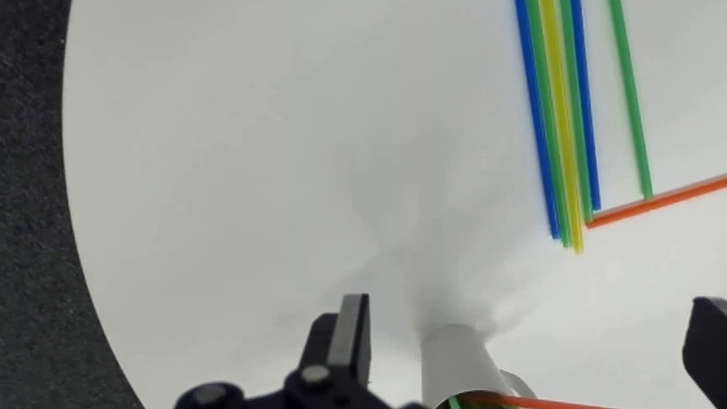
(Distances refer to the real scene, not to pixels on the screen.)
Operator: Distance from the spot at pixel [128, 169] to the spot at pixel [328, 232]?
Robot: ~6.7 inches
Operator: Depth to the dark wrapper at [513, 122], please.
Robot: Not in the image
Operator: Please tell me the depth of the spot at pixel [347, 37] as seen from the camera.
Robot: ~17.9 inches
